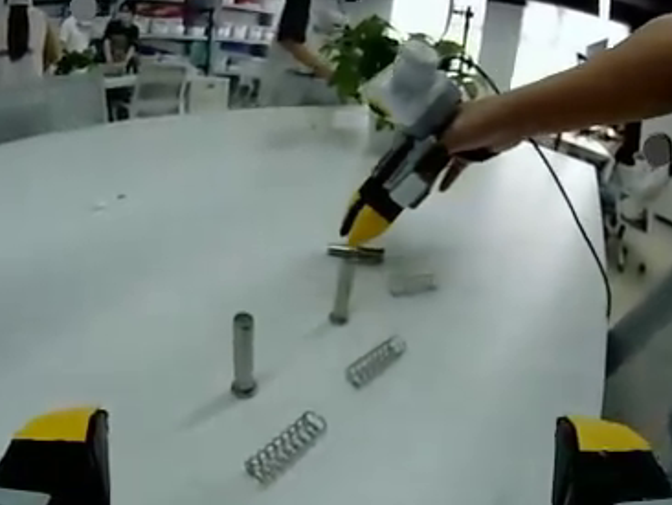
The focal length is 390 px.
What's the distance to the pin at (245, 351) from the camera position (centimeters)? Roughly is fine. 21 cm
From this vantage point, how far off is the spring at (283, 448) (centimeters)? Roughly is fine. 19 cm
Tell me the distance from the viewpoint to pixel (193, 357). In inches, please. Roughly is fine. 10 in
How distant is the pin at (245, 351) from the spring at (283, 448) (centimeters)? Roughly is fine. 6 cm
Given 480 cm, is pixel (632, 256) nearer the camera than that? yep
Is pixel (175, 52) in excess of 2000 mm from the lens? yep
